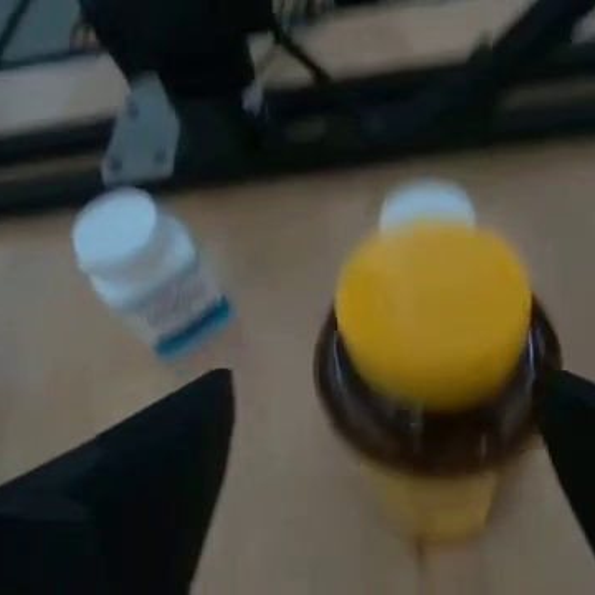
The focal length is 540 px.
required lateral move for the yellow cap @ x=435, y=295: Right.
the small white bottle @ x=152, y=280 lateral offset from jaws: 0.091 meters to the left.
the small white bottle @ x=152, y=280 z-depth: 0.233 meters.
